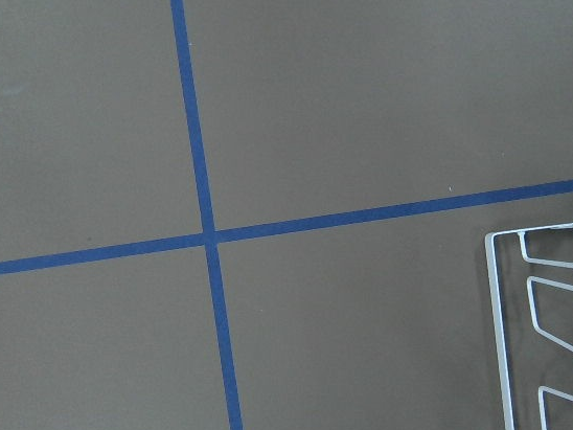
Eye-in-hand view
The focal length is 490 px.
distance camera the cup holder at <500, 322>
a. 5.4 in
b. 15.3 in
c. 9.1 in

b

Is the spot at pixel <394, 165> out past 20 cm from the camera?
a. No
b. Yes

b

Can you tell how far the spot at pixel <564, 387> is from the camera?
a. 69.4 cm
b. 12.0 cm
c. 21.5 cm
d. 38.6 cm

d

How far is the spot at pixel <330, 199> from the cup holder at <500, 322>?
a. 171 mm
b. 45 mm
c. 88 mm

a

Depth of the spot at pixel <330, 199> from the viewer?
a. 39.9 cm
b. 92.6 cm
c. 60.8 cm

a

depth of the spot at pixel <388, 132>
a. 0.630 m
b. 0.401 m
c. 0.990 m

b

